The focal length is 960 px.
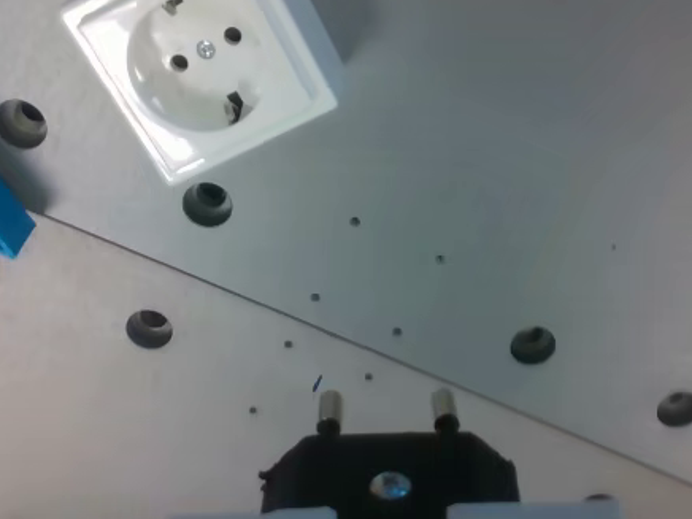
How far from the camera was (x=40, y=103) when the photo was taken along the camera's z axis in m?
0.343

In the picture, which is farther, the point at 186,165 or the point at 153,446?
the point at 153,446

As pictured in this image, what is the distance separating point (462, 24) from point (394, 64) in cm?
2.6

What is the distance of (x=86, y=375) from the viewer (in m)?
0.393

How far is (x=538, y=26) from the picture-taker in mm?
329

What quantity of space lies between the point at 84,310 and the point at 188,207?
0.196 feet

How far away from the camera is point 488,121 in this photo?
0.344 meters

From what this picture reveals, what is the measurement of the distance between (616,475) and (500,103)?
6.92 inches

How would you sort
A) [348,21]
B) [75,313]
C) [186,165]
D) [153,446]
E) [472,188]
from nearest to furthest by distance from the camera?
[186,165], [348,21], [472,188], [75,313], [153,446]

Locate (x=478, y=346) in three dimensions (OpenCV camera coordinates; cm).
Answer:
(5.3, 3.5, 38.6)

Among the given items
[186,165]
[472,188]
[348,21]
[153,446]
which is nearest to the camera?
[186,165]

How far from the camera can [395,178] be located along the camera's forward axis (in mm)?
354

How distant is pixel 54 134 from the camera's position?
34.8 cm

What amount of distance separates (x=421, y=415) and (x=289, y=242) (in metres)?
0.095

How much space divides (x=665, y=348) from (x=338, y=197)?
145mm

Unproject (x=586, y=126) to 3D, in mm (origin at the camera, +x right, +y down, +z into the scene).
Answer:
(85, -47, 344)

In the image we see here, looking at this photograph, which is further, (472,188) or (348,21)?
(472,188)

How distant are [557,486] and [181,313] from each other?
0.177 meters

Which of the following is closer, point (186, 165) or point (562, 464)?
point (186, 165)

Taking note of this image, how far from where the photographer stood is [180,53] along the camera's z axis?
0.985ft

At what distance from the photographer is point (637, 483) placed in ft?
1.369

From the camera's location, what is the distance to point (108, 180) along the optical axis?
1.165 feet

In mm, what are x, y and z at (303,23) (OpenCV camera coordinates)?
(-13, -71, 296)
